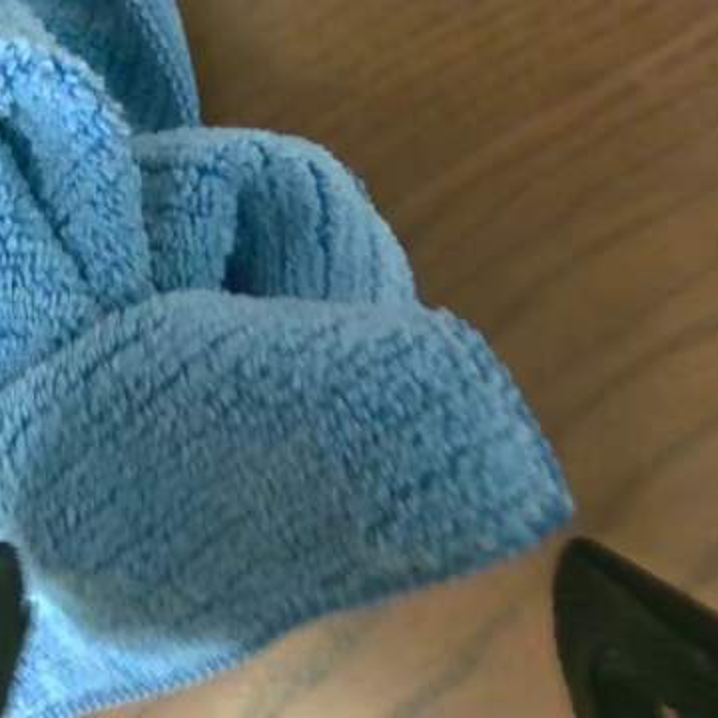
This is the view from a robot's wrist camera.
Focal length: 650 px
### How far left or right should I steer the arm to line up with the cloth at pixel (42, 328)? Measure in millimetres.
left: 39 mm

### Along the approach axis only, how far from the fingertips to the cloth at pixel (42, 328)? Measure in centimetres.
2.7 cm

